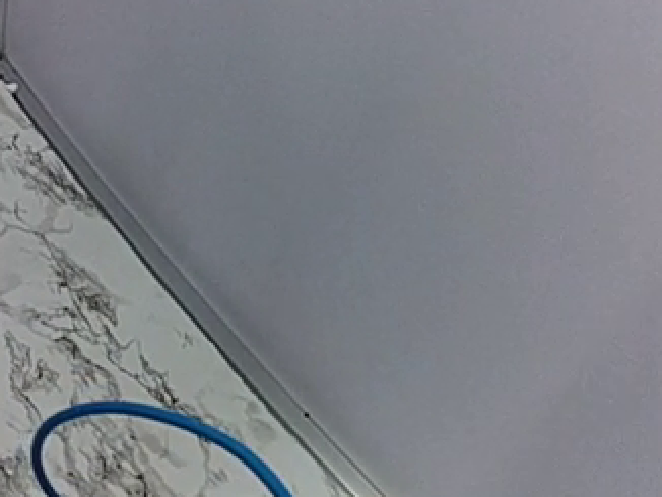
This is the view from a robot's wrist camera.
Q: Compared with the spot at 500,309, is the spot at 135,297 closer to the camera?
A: no
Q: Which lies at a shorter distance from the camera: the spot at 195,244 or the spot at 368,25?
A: the spot at 368,25
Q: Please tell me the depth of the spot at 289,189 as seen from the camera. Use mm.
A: around 547 millimeters
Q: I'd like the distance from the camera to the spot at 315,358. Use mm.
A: around 594 millimeters
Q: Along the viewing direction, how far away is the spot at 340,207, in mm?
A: around 517 millimeters
